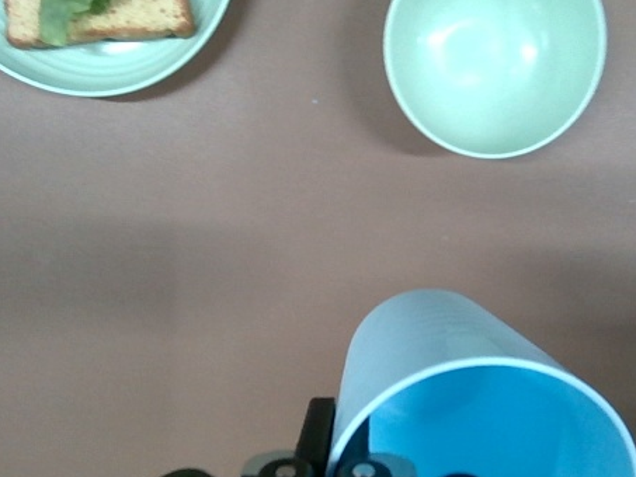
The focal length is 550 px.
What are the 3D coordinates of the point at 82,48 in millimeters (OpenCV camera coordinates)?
(-157, -128, 382)

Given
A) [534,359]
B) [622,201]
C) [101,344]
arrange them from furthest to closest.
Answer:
[101,344] > [622,201] > [534,359]

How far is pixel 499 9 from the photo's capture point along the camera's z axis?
35.3 cm

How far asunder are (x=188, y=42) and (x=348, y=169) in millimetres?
135

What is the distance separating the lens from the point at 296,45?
37.6 cm

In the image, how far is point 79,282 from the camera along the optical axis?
41.7 cm

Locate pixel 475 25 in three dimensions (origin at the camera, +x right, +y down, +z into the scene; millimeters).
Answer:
(106, -144, 360)

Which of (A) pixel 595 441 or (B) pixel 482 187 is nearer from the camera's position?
(A) pixel 595 441

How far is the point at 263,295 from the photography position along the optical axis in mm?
412

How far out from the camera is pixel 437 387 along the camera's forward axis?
0.20 m

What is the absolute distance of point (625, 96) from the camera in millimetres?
371

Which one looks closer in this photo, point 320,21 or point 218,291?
point 320,21

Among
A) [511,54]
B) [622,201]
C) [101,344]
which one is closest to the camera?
[511,54]

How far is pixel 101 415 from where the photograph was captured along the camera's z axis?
43.7 centimetres

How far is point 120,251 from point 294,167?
141mm

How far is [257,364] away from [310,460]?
302mm

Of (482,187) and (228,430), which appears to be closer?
(482,187)

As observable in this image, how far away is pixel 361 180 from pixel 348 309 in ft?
0.32

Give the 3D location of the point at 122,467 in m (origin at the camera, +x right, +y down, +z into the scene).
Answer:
(-0.154, 0.183, 0.445)

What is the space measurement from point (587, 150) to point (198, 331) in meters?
0.32

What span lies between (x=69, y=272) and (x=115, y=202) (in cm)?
6.4

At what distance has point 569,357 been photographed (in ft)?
1.35

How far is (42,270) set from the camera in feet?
1.37
